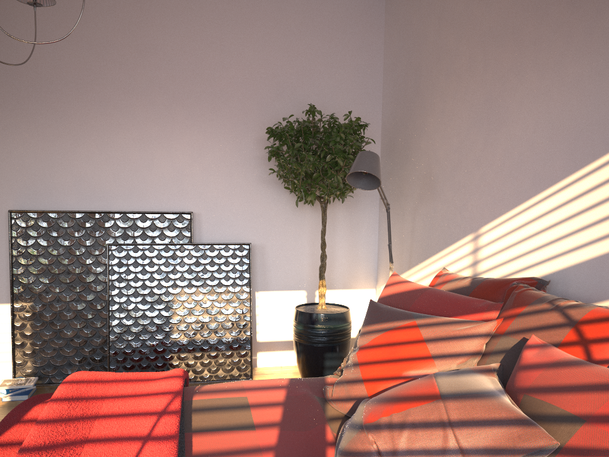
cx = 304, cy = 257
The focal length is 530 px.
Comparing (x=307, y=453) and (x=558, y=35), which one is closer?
(x=307, y=453)

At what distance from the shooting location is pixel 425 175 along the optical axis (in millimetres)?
3472

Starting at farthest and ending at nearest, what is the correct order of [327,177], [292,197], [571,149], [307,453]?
[292,197] → [327,177] → [571,149] → [307,453]

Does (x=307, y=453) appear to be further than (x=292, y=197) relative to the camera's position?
No

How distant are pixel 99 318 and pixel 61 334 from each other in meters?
0.28

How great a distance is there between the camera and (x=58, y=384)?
148 inches

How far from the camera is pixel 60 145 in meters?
3.75

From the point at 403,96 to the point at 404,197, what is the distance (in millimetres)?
737

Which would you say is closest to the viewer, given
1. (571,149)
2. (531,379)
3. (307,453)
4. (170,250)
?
(531,379)

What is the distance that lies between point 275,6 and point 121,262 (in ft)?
7.28

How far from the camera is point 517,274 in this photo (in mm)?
2514

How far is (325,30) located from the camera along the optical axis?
4.06m

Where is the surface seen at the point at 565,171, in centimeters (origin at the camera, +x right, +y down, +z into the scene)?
(109, -36, 219)

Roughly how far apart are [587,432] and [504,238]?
1535 millimetres

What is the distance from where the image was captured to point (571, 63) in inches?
84.6

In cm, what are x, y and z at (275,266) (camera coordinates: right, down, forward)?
(-23, 7, 418)

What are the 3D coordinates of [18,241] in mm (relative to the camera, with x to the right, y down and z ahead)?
(-1994, -113, 3667)

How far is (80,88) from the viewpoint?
3.73m

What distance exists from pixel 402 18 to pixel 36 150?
2781 millimetres

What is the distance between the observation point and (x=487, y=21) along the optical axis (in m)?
2.74

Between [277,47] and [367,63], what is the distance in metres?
0.73

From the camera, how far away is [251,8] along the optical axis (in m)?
3.93
